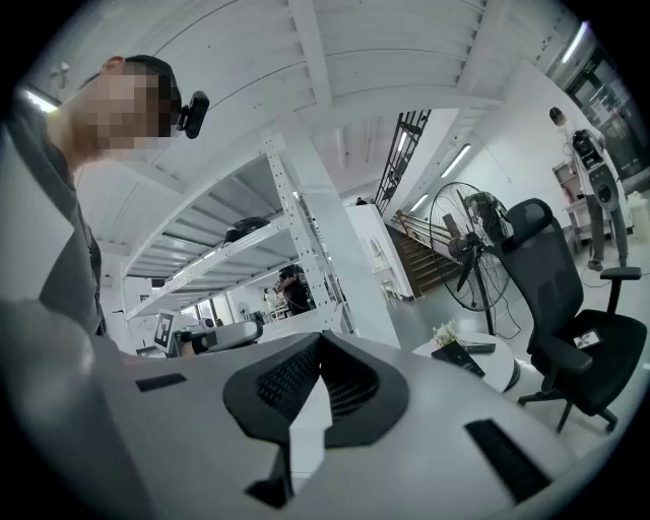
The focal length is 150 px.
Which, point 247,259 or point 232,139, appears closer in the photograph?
point 247,259

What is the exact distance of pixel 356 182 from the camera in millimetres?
6449

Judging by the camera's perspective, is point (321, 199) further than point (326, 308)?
Yes

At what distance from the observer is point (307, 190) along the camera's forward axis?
1.023m

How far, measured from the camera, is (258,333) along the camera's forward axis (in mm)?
188

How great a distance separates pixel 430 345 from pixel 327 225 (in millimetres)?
901

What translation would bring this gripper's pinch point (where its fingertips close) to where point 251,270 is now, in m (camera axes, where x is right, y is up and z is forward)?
(-0.520, -0.040, 0.914)

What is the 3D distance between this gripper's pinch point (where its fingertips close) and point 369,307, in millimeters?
861

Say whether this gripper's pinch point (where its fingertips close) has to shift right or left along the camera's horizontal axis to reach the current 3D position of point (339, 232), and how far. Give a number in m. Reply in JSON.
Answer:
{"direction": "right", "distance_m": 0.095}

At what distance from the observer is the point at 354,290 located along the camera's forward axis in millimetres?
902

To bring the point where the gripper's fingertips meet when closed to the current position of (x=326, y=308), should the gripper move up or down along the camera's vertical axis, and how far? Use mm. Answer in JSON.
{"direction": "down", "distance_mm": 110}

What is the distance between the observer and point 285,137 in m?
1.135

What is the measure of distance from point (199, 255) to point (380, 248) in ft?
10.446

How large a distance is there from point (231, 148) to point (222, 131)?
22.8cm

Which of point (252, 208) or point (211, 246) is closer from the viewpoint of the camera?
point (252, 208)

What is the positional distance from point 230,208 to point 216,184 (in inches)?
10.58

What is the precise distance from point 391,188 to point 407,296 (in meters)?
3.751

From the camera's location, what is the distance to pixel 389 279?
10.576ft

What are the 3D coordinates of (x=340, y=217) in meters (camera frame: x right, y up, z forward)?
(0.097, 0.261, 0.986)

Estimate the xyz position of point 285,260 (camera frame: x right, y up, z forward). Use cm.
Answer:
(-29.5, -2.2, 111.0)

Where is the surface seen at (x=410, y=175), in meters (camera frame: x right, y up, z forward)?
(2.036, 1.978, 3.148)

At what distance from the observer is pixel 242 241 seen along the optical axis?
1.820 ft

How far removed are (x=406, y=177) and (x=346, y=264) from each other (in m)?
3.683

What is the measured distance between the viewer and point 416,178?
300.1 centimetres

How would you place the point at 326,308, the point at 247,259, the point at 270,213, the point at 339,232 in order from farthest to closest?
1. the point at 270,213
2. the point at 339,232
3. the point at 247,259
4. the point at 326,308

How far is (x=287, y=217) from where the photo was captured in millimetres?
533

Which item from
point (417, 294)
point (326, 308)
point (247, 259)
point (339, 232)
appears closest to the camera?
point (326, 308)
